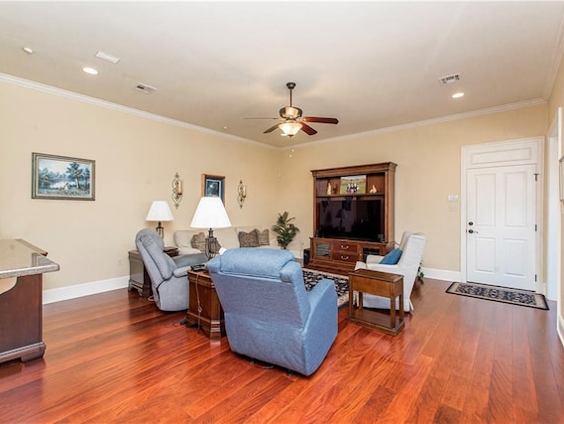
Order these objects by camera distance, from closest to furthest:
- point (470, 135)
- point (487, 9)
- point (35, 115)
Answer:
point (487, 9)
point (35, 115)
point (470, 135)

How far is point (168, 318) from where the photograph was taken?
3513 mm

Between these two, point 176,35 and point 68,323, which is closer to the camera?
point 176,35

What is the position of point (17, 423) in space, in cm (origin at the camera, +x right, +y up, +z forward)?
(-162, -130, 183)

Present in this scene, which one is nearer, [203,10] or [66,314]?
[203,10]

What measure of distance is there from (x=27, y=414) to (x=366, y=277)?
294 centimetres

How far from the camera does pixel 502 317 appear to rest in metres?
3.49

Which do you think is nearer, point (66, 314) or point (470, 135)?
point (66, 314)

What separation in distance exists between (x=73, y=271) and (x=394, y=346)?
4305mm

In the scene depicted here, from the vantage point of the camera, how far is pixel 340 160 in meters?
6.57

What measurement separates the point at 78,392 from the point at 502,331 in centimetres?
390

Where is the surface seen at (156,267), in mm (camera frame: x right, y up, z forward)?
(-1490, -657, 3514)

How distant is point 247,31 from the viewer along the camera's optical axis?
2.71 metres

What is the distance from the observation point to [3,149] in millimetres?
3675

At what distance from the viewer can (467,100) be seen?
14.4 feet

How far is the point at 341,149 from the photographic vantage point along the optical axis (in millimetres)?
6552

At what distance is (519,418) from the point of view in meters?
1.85

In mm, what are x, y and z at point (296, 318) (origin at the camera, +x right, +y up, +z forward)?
(109, -772, 2154)

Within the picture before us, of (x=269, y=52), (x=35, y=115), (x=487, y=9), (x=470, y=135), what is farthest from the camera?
(x=470, y=135)

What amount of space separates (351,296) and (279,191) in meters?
4.61

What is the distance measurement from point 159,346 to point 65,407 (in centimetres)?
89

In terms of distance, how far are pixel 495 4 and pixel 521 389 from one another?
294cm

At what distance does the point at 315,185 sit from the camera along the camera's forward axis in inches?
260
